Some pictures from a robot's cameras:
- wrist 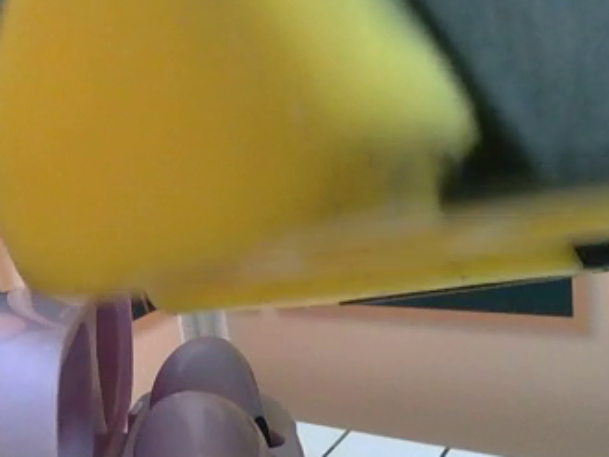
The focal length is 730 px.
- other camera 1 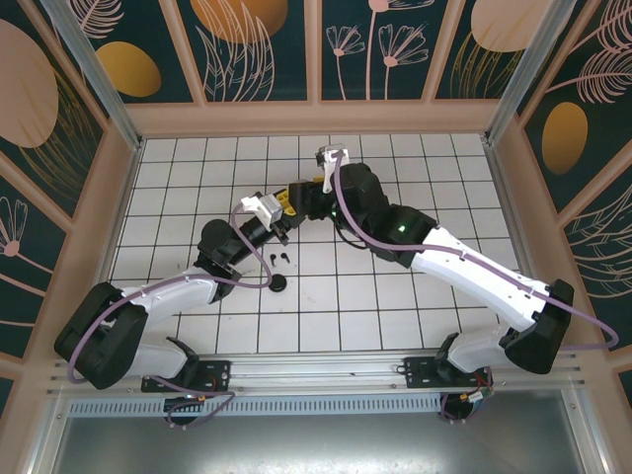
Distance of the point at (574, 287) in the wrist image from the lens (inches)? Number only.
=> 27.7
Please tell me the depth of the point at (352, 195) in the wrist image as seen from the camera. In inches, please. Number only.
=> 1.4
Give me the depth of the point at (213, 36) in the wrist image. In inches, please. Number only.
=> 1.5
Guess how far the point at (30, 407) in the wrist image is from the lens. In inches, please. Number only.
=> 2.3
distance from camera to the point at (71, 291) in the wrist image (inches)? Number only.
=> 2.0
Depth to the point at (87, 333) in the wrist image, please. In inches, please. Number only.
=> 2.8
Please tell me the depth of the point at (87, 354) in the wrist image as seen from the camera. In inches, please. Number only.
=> 2.7
